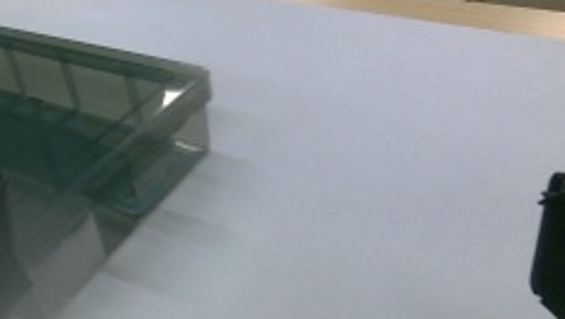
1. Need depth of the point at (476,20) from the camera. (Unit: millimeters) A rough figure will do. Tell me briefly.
Close to 448 mm.
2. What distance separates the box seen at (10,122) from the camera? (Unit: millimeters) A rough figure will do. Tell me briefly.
237 mm, roughly.
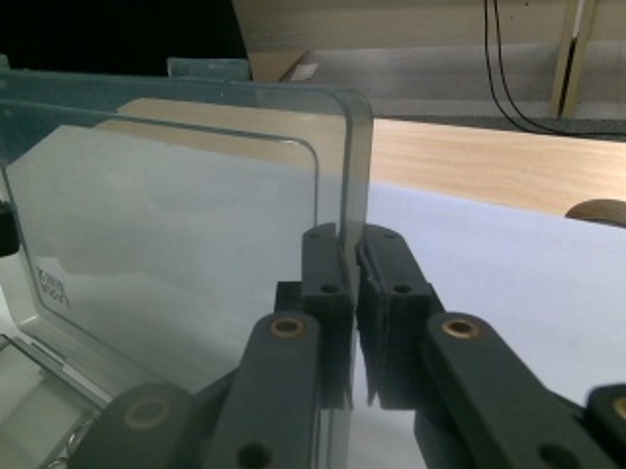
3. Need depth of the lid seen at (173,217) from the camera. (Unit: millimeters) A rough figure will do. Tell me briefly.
Close to 161 mm.
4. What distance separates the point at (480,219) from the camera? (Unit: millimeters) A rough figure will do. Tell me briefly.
247 mm, roughly.
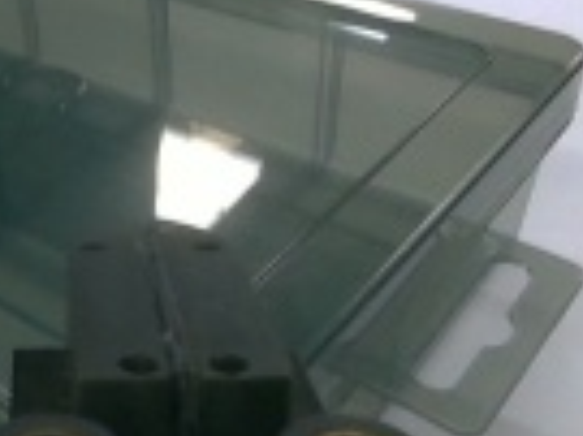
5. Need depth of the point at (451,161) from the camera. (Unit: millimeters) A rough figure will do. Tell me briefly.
Close to 154 mm.
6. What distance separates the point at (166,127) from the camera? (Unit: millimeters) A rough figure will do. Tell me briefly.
239 mm, roughly.
